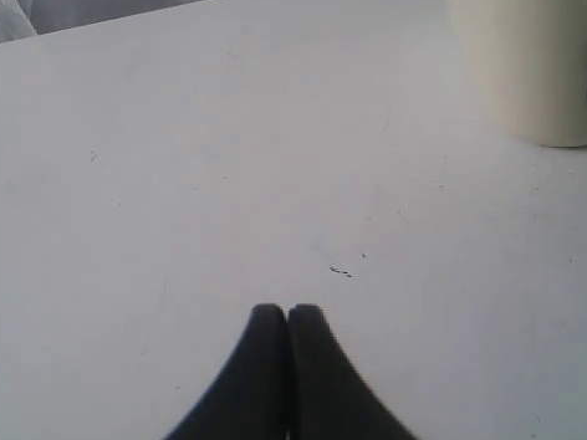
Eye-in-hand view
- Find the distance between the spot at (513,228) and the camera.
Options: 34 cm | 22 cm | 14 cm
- 34 cm
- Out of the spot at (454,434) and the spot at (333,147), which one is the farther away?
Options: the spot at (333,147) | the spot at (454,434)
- the spot at (333,147)
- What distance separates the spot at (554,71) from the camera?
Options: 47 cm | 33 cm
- 33 cm
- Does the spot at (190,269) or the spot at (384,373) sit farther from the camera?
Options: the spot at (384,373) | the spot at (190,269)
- the spot at (190,269)
